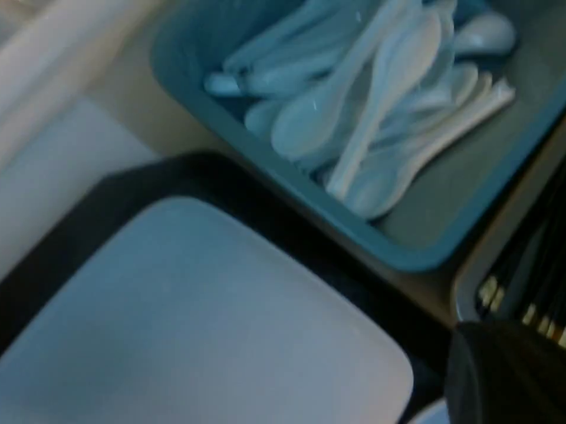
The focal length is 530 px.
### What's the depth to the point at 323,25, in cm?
About 40.8 cm from the camera.

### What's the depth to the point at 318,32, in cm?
About 40.6 cm from the camera.

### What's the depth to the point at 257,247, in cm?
About 36.9 cm from the camera.

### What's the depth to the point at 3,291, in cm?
About 34.7 cm from the camera.

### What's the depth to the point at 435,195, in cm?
About 36.5 cm from the camera.

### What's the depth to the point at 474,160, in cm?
About 36.3 cm from the camera.

